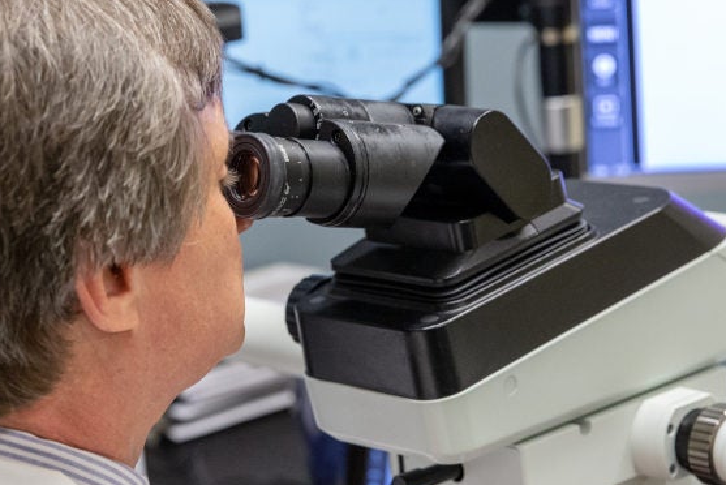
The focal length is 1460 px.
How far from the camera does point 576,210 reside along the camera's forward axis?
0.93m

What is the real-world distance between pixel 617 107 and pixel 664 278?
1.61 feet

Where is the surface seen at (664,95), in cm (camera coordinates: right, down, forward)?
(28, -14, 140)

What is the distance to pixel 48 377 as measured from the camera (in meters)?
0.82

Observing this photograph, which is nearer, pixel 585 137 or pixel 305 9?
pixel 585 137

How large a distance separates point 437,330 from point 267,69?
1.04 meters

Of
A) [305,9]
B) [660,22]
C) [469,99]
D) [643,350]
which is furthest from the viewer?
[469,99]

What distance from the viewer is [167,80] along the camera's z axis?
0.81 meters

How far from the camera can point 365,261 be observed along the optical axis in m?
0.91

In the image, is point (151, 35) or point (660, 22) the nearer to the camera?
point (151, 35)

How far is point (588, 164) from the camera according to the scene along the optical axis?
4.70 ft

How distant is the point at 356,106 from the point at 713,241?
26 centimetres

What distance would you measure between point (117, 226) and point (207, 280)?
9cm

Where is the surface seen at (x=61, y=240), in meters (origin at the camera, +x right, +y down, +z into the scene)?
(-0.16, 0.00, 0.78)

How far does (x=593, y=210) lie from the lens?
962mm

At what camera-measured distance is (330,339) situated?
0.89 meters

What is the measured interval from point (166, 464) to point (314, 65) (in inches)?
20.8

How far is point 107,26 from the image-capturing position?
31.3 inches

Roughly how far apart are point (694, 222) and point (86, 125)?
1.36 feet

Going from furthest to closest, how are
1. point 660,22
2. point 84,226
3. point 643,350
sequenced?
1. point 660,22
2. point 643,350
3. point 84,226

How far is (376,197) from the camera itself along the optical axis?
85 cm

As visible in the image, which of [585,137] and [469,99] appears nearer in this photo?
[585,137]

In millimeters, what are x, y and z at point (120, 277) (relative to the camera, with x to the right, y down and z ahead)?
(-138, 20, 825)
